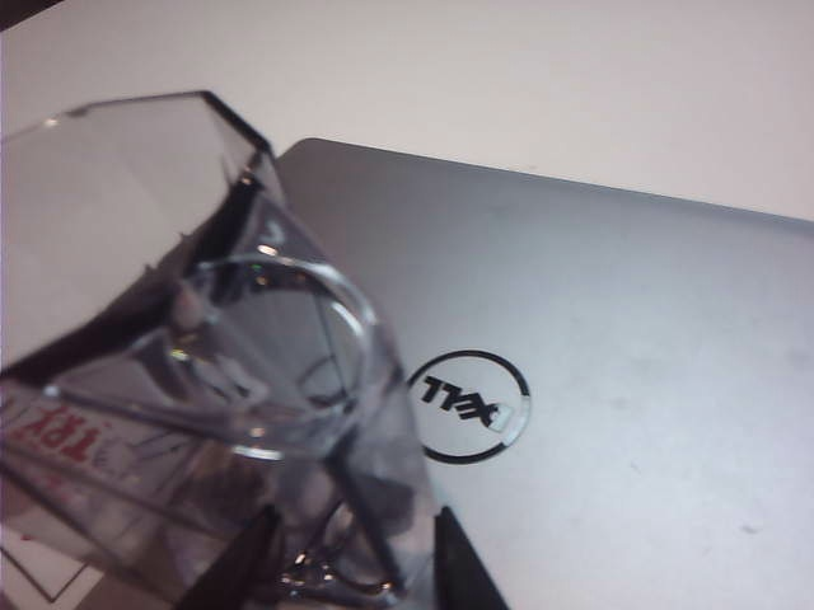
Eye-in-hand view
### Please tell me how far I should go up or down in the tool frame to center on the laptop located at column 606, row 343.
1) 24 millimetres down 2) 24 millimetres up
1) 24 millimetres down

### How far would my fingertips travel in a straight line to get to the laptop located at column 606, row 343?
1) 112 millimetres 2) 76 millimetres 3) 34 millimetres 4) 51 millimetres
1) 112 millimetres

